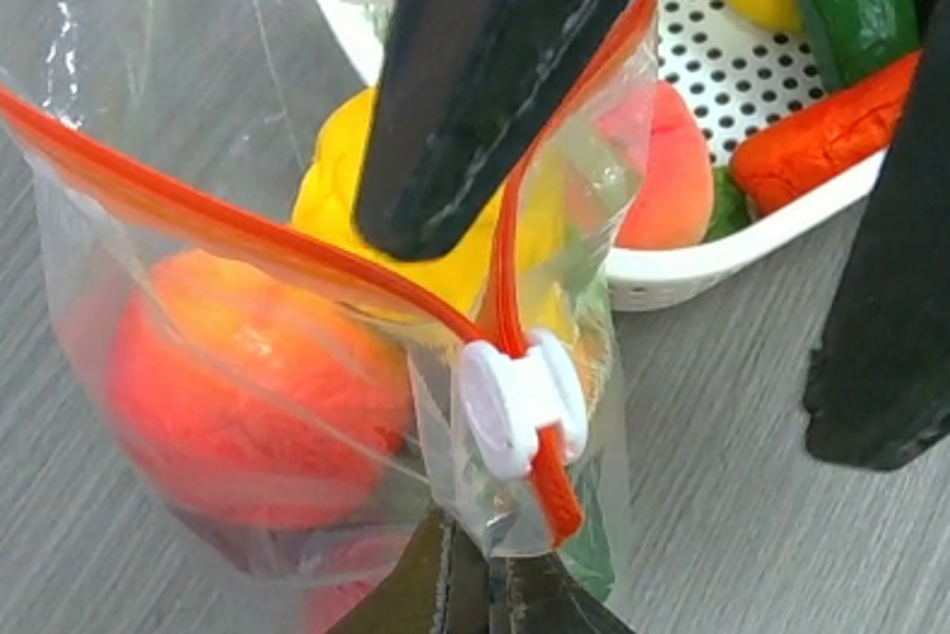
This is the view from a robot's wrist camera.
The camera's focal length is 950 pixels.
Operator: Left/right offset of the white basket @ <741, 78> with respect to the end effector? (in centimetres) Return JSON. Count right as positive.
Robot: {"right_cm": 10.9}
Operator: After a 70 centimetres push forward along its pointing axis, is the end effector still shy of the white basket? Return JSON.
Robot: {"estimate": false}
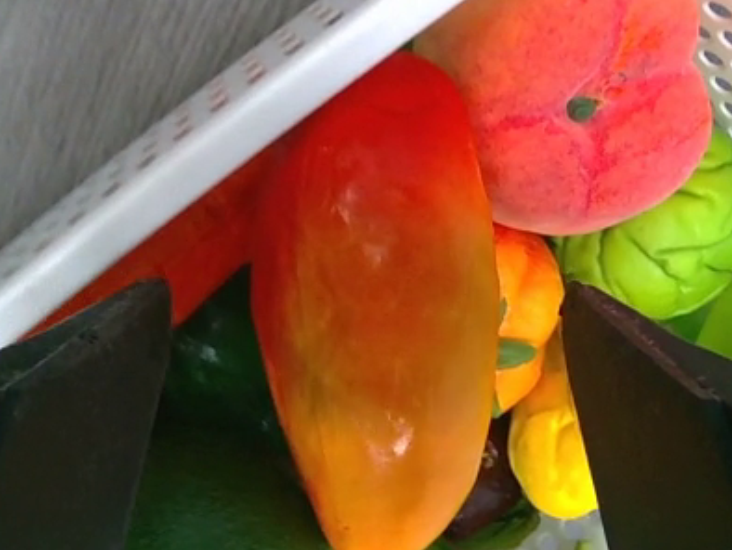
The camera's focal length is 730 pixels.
Operator: Left/right offset of the red fruit @ <569, 52> with respect to the end effector? (in centimetres) Return JSON. Count right as positive.
Robot: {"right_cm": 4.7}
Operator: After a 9 centimetres push forward along its pointing axis, is the end effector still shy of the orange pepper @ <528, 268>? Return JSON.
Robot: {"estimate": false}
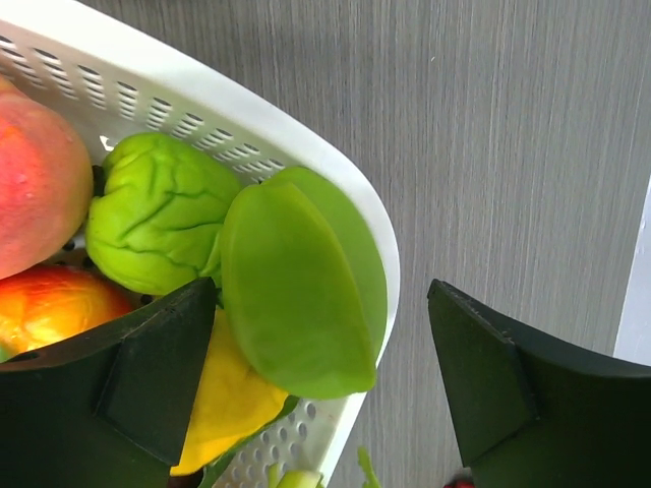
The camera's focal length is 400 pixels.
Operator: Left/right offset of the fruit @ <46, 175> with respect to the end effector? (in centimetres) Return JSON. Count right as positive.
Robot: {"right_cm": -8.6}
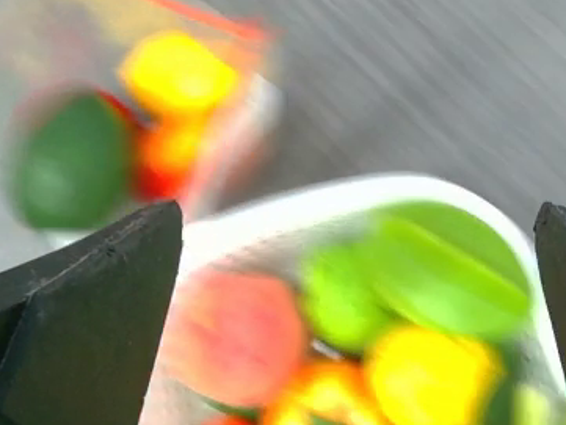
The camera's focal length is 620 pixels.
Operator: Left/right offset of the fruit @ <69, 170> with respect to the end effector? (in centimetres) Return JSON. Use signs: + is right.
Robot: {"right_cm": -15.6}
